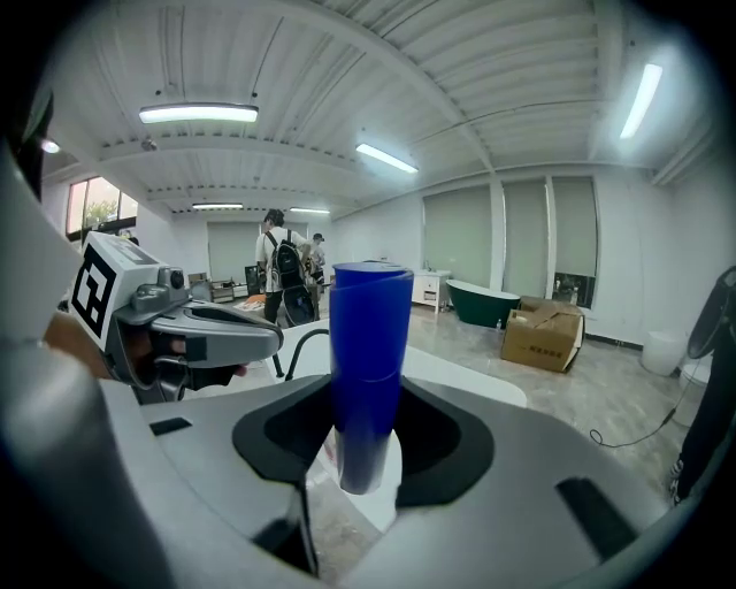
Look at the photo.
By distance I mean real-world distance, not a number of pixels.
I want to know how far pixel 469,281 is from pixel 421,146. Somewhere around 9.0 feet.
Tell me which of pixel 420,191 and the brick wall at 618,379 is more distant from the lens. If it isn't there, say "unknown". unknown
Locate a bottle with one point. If it isn't there, say "unknown". 368,367
